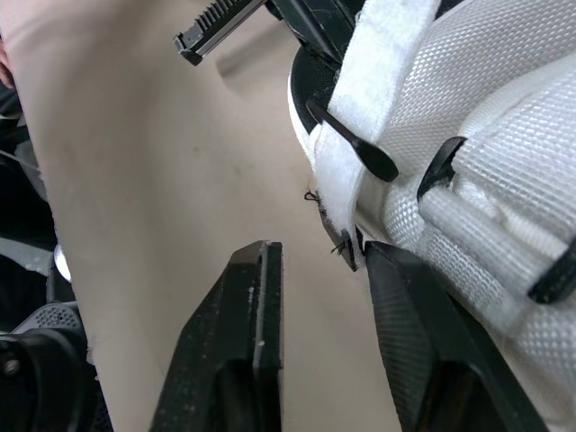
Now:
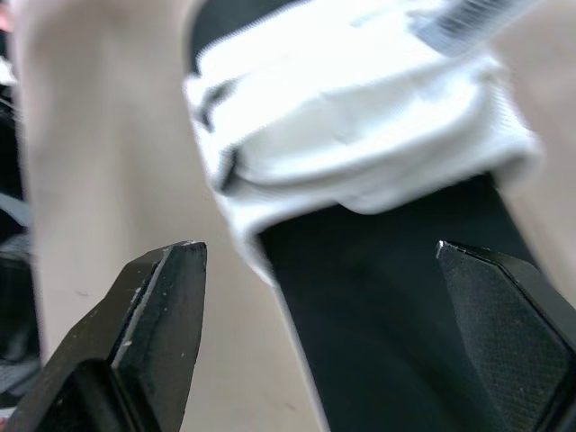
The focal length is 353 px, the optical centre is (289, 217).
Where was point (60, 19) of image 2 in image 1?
[95, 49]
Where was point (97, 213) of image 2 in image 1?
hidden
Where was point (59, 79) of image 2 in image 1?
[109, 123]
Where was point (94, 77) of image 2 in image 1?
[160, 118]
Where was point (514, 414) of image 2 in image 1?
on the gripper
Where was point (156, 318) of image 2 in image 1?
on the gripper
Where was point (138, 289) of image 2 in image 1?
on the gripper
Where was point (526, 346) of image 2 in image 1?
on the gripper
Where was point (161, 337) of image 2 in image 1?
on the gripper
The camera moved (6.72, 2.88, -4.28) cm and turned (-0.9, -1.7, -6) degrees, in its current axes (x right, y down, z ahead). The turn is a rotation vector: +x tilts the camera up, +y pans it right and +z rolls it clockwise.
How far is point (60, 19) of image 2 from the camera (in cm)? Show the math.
Match in image 1: (95, 49)
Lens distortion: small
With the camera's turn undone = (95, 49) rotated by (0.9, 1.7, 6) degrees = (126, 26)
Disparity in x = 126 − 60 = 66 px
Pixels from centre = 126 − 289 = -163 px
Depth = (focal length × move right − pixels from centre × move ahead) / disparity = (353 × 6.72 − (-163) × (-4.28)) / 66 = (2372.16 − 697.64) / 66 = 1674.52 / 66 = 25.4 cm
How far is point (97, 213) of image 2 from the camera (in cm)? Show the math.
Match in image 1: hidden, so can't triangulate
Depth by eye ≈ 17.6 cm
